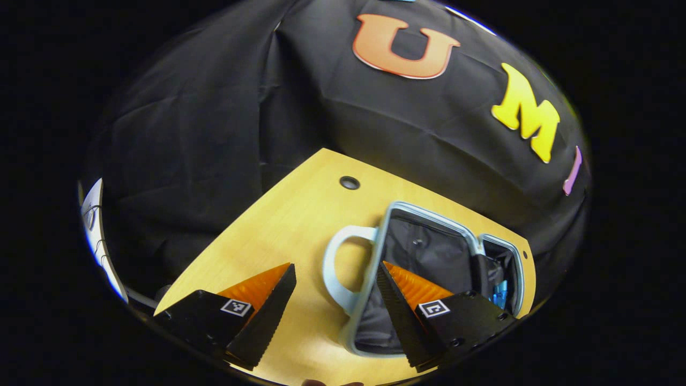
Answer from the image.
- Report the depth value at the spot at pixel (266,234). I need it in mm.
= 245
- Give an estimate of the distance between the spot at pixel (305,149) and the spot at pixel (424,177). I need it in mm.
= 380
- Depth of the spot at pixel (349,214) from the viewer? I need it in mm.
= 325
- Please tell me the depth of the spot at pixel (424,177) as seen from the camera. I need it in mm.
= 470
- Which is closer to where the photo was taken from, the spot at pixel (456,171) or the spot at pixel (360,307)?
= spot at pixel (360,307)
